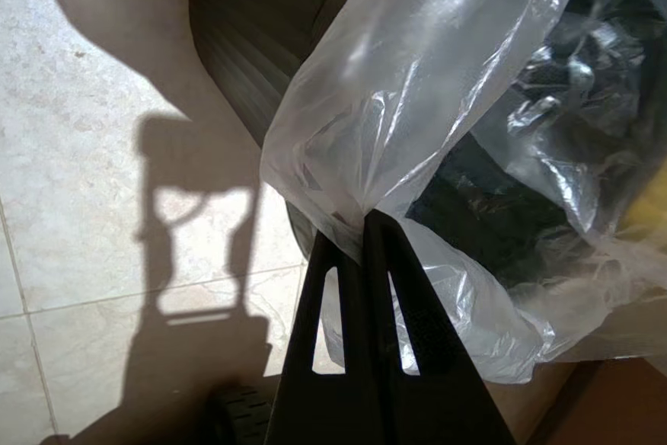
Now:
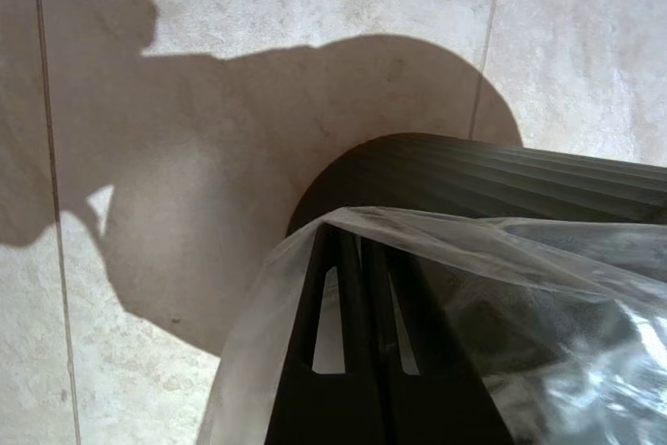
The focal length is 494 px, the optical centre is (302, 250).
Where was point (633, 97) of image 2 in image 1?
out of view
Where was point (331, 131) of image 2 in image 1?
out of view
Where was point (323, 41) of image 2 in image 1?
out of view
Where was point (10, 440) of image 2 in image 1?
out of view
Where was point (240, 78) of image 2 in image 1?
out of view
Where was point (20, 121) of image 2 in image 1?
out of view
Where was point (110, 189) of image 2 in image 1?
out of view
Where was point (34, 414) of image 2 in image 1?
out of view
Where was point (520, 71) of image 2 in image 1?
out of view
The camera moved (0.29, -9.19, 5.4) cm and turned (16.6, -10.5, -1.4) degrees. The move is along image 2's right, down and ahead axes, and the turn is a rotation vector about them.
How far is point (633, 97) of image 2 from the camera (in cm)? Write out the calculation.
Same point in image 1: out of view, so can't triangulate
Depth by eye: about 43.8 cm
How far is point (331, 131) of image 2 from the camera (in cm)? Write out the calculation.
Same point in image 1: out of view, so can't triangulate
Depth by eye: about 37.6 cm
